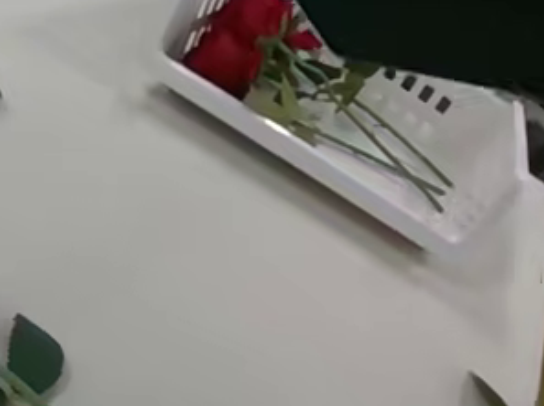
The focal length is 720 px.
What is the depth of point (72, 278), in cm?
42.8
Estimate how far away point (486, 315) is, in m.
0.663
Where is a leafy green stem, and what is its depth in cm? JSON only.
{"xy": [19, 388], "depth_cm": 32.9}
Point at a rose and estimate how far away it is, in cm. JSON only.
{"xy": [233, 46], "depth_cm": 68.7}
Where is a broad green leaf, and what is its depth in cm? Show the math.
Pixel: (35, 355)
Opposite edges: (11, 336), (59, 378)
Apparent size = sqrt((59 - 11)^2 + (378 - 336)^2) = 64 px
True size: about 3.2 cm
Depth = focal length * true size / apparent size = 720 * 3.2 / 64 = 36.0 cm
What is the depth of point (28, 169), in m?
0.483
